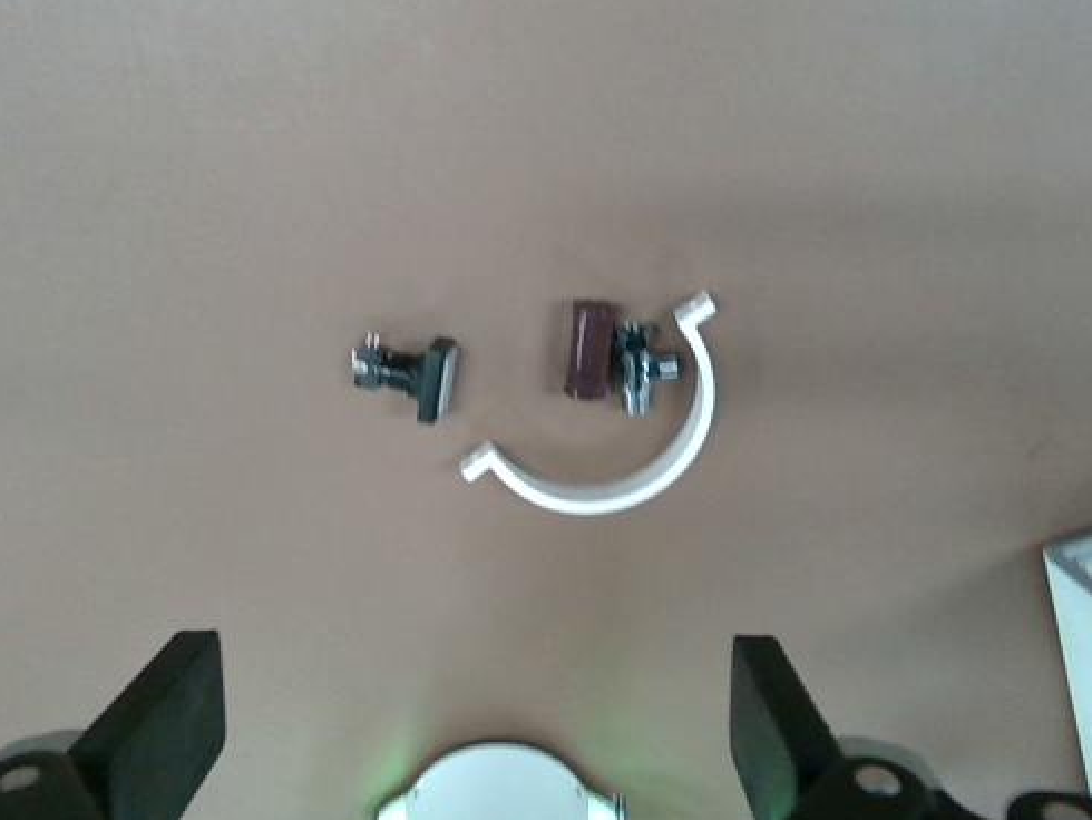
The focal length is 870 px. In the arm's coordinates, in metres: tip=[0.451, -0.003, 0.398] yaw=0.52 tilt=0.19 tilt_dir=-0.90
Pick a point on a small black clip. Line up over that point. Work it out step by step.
Small black clip: at (377, 368)
Spot straight below the gripper: (495, 285)
Gap right in the picture ≈ -0.076 m
Gap up in the picture ≈ -0.049 m
Picture right, in the arm's axes = (cos(yaw), sin(yaw)) = (cos(0.52), sin(0.52)) = (0.868, 0.497)
Picture up, in the arm's axes = (-sin(yaw), cos(yaw)) = (-0.497, 0.868)
Move = gap right * picture right + gap up * picture up = -0.076 * (0.868, 0.497) + (-0.049) * (-0.497, 0.868) = (-0.042, -0.080) m
New position = tip + move = (0.451, -0.003) + (-0.042, -0.080) = (0.409, -0.083) m
Distance to move = sqrt((-0.042)^2 + (-0.080)^2) = 0.090 m
Lined up already (within 0.02 m)? 0.090 >= 0.02, so no
